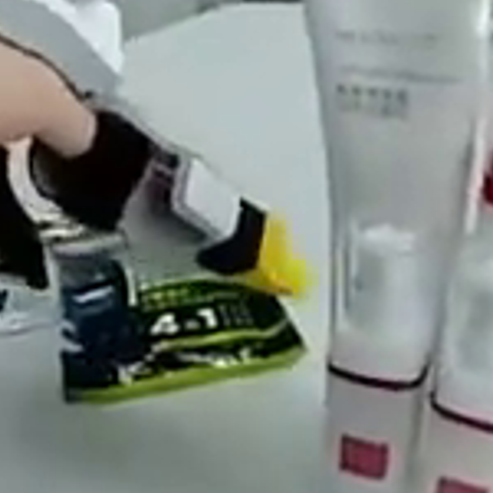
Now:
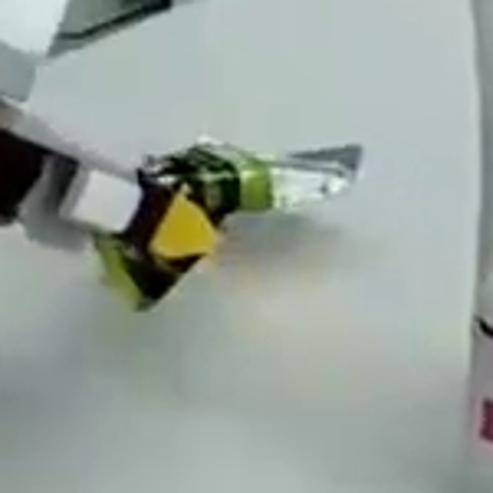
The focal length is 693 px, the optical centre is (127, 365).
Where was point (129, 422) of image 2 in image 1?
[16, 479]
